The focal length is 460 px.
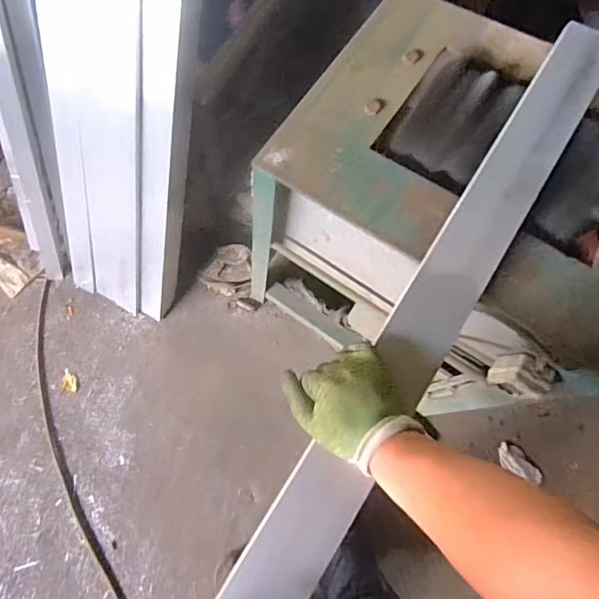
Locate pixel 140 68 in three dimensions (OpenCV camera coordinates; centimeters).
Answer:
(-31.0, -45.2, 80.0)

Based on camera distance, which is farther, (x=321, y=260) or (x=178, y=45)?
(x=321, y=260)

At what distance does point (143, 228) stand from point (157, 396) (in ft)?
1.693

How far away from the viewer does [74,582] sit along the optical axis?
122.3cm

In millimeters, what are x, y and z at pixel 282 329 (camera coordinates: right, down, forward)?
(-67, 79, 1438)

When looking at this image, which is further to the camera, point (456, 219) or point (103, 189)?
point (103, 189)

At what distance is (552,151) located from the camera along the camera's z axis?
0.718 m

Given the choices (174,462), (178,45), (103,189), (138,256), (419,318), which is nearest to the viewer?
(419,318)

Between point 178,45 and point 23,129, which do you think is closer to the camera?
point 178,45

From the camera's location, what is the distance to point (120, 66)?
807mm

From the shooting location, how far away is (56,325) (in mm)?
1349

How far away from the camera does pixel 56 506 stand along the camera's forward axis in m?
1.248

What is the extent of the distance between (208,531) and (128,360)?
1.637 feet

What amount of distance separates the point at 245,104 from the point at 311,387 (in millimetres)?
912

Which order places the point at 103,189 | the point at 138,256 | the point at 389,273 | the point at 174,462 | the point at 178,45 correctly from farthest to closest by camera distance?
the point at 174,462
the point at 138,256
the point at 103,189
the point at 389,273
the point at 178,45

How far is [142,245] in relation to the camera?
116.5 centimetres

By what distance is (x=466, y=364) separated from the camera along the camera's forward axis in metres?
0.990

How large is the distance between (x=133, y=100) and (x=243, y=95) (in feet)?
1.397

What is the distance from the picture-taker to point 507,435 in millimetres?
1431

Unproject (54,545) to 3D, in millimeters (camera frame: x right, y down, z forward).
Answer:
(-659, 642, 1232)

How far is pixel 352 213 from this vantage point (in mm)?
732

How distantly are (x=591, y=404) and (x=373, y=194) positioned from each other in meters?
0.969

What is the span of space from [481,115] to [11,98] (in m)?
0.975
